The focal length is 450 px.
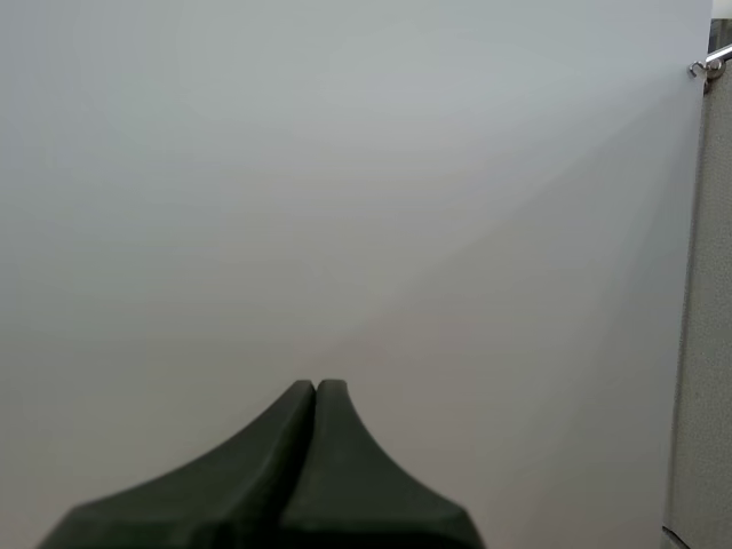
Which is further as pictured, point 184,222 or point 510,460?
point 510,460

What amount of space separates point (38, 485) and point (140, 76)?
524mm

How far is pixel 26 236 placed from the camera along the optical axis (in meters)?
0.513

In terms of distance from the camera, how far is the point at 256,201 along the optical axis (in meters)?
0.515

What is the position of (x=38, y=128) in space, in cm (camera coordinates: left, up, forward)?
(37.3, 17.0, 49.5)

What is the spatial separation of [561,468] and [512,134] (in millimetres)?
430

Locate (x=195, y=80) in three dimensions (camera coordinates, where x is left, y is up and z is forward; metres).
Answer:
(0.195, 0.223, 0.494)

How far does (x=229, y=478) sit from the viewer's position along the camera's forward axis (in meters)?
0.063

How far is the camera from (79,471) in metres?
0.560

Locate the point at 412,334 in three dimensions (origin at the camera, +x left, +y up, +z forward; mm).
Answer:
(-53, -68, 544)

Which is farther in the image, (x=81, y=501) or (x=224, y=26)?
(x=81, y=501)

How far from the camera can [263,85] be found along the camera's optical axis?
0.498 metres

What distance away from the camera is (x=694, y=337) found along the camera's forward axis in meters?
0.551

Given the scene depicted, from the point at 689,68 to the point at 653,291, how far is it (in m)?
0.265

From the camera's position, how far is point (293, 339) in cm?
54.1

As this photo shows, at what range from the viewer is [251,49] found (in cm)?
49.2

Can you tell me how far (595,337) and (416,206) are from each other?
0.279m

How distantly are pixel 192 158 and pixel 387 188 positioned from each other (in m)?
0.226

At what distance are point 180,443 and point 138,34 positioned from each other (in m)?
0.485

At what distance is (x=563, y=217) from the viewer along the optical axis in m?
0.530

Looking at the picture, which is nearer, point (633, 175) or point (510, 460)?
point (633, 175)
